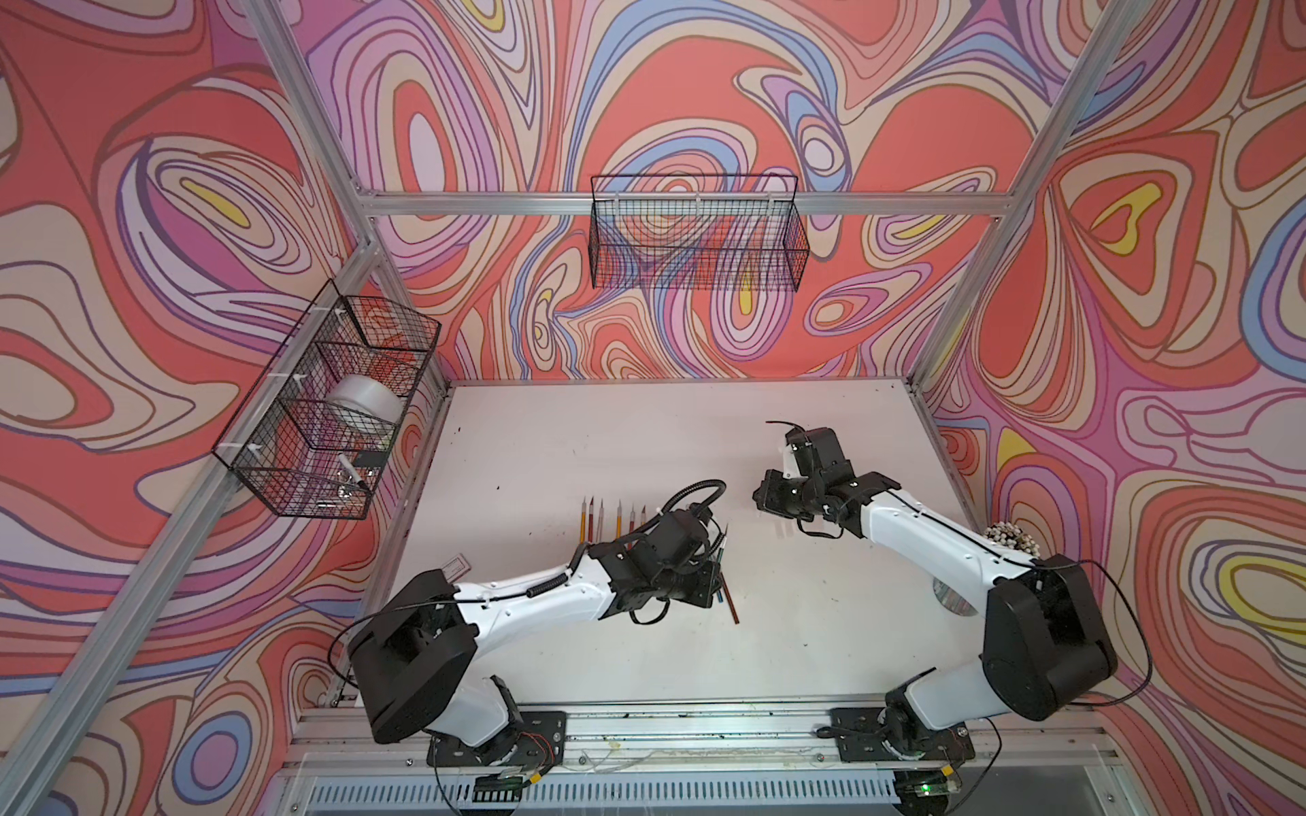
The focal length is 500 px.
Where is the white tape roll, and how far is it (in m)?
(358, 400), 0.754 m
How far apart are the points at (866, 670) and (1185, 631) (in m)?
0.40
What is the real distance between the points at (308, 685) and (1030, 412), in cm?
129.6
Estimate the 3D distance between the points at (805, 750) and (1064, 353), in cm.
75.2
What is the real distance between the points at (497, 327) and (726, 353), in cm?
53.9
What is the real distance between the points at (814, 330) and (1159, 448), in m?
0.64
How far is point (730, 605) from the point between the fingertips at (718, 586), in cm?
9.0
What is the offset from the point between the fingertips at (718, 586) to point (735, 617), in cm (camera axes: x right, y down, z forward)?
3.6, 7.1, 5.3
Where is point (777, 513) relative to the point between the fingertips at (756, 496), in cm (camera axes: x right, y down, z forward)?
1.6, 1.4, -9.8
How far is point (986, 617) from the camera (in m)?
0.46
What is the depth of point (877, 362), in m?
1.24
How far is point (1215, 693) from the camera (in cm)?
59.8
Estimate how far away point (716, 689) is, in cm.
80.0
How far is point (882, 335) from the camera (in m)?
1.18
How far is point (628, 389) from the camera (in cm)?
125.3
